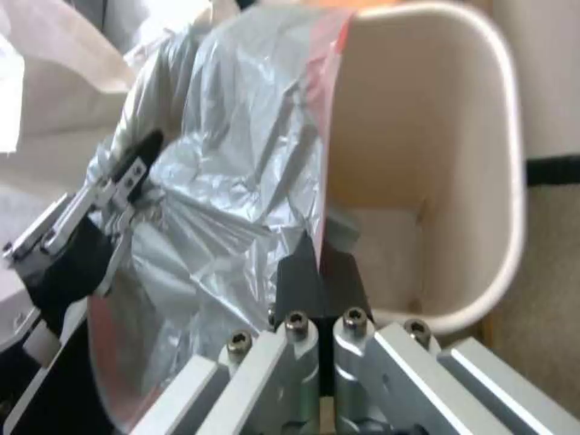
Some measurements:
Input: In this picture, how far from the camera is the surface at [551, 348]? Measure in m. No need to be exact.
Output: 0.46 m
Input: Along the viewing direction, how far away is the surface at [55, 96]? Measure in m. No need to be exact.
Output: 0.32 m
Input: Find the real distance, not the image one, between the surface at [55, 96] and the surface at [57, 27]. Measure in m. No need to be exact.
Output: 0.05 m
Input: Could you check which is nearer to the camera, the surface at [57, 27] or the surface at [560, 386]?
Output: the surface at [57, 27]
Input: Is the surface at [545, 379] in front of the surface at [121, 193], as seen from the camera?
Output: nope
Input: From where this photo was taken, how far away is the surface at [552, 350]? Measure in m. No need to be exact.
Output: 0.46 m
